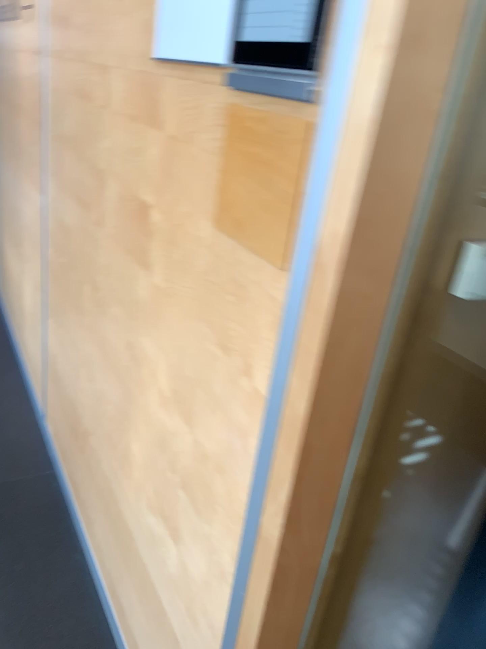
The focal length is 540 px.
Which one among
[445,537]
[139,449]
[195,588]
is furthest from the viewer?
[139,449]

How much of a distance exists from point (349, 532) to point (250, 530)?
0.62 feet

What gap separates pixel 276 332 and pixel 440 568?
0.79m

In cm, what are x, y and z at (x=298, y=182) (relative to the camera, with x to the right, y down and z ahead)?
(7, -17, 67)

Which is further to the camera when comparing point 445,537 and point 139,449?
point 139,449

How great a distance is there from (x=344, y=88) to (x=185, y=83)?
0.47m

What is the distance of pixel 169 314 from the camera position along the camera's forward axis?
106cm

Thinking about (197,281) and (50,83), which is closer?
(197,281)

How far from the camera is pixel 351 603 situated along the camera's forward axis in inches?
40.9

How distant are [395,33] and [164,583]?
1.16m

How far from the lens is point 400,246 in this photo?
627 millimetres

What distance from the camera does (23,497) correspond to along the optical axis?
208 cm

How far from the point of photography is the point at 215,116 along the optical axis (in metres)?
0.88

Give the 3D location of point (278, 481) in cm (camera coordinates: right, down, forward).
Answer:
(5, 23, 75)

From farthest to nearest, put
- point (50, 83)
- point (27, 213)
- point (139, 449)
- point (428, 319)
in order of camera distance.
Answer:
point (27, 213)
point (50, 83)
point (139, 449)
point (428, 319)

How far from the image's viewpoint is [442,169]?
60 cm

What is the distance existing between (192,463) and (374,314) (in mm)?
538

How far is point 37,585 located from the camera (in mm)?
1736

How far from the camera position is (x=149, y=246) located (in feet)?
3.74

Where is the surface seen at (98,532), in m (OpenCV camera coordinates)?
(-0.43, 0.65, 1.62)

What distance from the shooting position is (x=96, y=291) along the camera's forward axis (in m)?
1.49

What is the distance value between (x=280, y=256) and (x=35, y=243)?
1953mm

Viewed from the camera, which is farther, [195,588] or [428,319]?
[195,588]
